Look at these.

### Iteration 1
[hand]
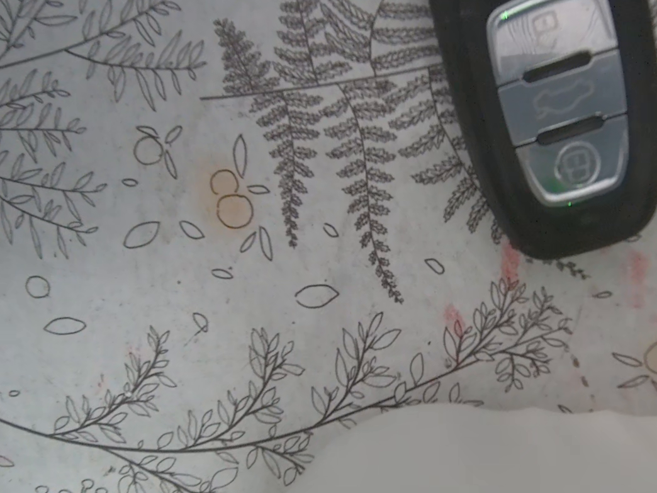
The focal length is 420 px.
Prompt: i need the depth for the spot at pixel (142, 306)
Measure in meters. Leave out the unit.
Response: 0.12

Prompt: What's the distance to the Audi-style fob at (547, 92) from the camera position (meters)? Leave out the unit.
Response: 0.07

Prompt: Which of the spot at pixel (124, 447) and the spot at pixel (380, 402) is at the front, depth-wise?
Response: spot at pixel (380, 402)


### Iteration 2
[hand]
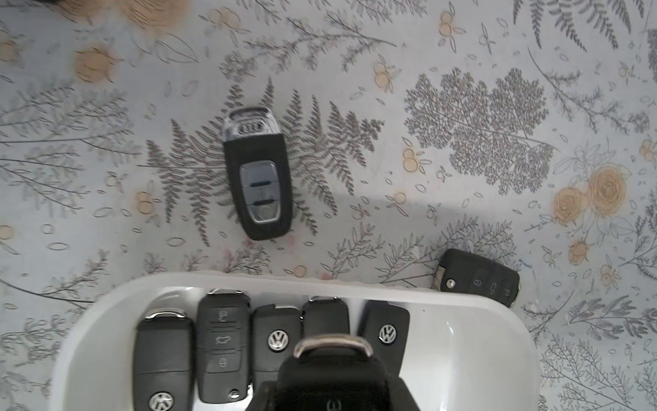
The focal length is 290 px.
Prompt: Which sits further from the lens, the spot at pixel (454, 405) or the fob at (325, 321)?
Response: spot at pixel (454, 405)

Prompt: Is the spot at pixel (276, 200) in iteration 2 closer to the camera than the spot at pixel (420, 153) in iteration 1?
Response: No

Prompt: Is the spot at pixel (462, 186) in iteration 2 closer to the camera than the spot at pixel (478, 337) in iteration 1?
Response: No

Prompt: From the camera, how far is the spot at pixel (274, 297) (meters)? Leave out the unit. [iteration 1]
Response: 0.11

